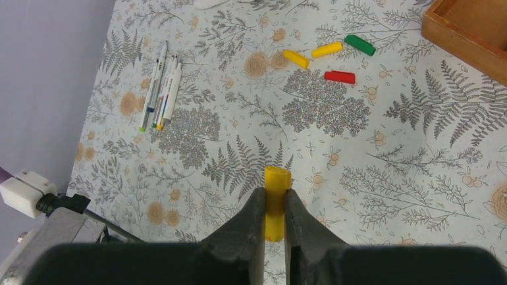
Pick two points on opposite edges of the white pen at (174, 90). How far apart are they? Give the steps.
Actual size ~ 10.9 cm
Endpoints: (165, 125), (181, 64)
Apparent size = sqrt((181 - 165)**2 + (125 - 64)**2) = 63 px
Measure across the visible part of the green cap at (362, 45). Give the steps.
Actual size ~ 4.3 cm
Endpoints: (346, 36), (375, 52)
Apparent size = sqrt((375 - 346)**2 + (52 - 36)**2) = 33 px
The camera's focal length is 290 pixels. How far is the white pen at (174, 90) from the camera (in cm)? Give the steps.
Depth = focal length * actual size / apparent size = 290 * 10.9 / 63 = 50.2 cm
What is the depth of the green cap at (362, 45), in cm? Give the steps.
Depth = focal length * actual size / apparent size = 290 * 4.3 / 33 = 37.8 cm
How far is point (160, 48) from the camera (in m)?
0.522
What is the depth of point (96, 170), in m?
0.568
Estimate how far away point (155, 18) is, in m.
0.534
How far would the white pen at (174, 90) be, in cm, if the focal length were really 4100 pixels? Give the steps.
Depth = focal length * actual size / apparent size = 4100 * 10.9 / 63 = 709.4 cm
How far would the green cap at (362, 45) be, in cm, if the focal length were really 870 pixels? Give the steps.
Depth = focal length * actual size / apparent size = 870 * 4.3 / 33 = 113.4 cm
